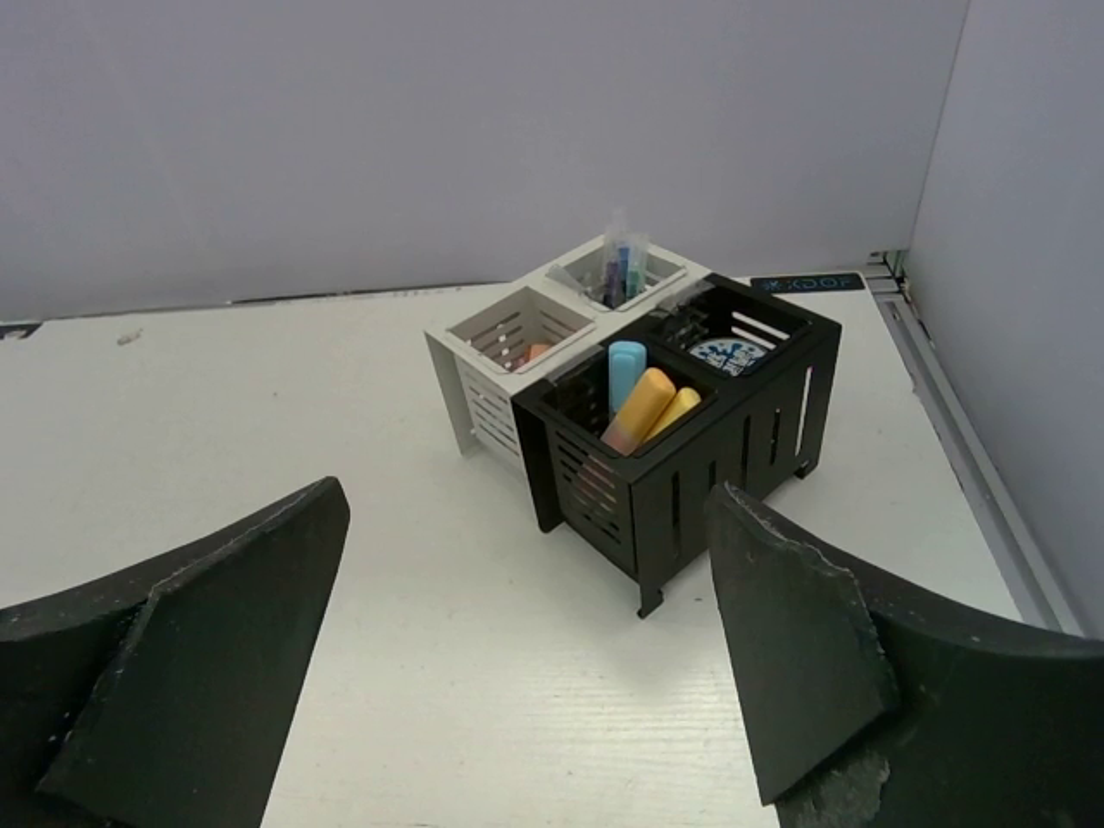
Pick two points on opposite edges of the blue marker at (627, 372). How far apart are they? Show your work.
Physical size ≈ 3.7 cm
Edges: (627, 340), (627, 399)
Apparent size = 399 − 340 = 59 px
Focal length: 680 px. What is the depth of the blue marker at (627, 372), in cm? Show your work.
Distance = focal length × physical size / apparent size = 680 × 3.7 / 59 = 42.6 cm
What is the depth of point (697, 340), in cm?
48.8
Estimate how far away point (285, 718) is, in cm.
11.8
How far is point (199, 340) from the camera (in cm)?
76.9
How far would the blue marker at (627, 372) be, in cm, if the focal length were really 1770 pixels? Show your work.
Distance = focal length × physical size / apparent size = 1770 × 3.7 / 59 = 111.0 cm
